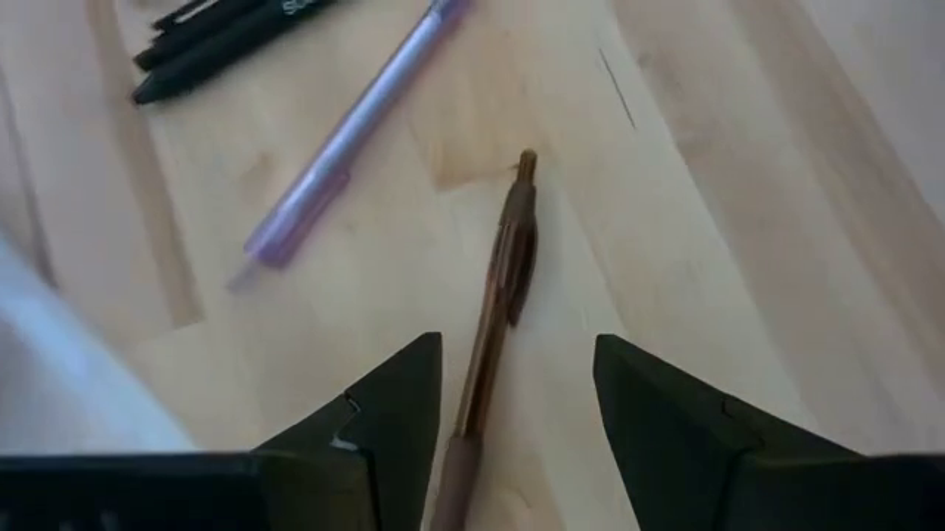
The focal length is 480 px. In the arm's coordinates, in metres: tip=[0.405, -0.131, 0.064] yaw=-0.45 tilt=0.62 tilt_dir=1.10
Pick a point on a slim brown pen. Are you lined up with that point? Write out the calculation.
Slim brown pen: pixel (499, 288)
Where the gripper would land if lowered straight down: (505, 369)
Error right in the image ≈ -0.001 m
Error up in the image ≈ 0.027 m
Image right, in the arm's axes = (cos(yaw), sin(yaw)) = (cos(-0.45), sin(-0.45)) = (0.900, -0.435)
Image up, in the arm's axes = (-sin(yaw), cos(yaw)) = (0.435, 0.900)
Move = error right * image right + error up * image up = -0.001 * (0.900, -0.435) + 0.027 * (0.435, 0.900) = (0.011, 0.025) m
Goal = tip + move = (0.405, -0.131) + (0.011, 0.025) = (0.416, -0.106) m
Distance to move = sqrt(0.011^2 + 0.025^2) = 0.027 m
Lined up (within 0.02 m)? 0.027 >= 0.02, so no
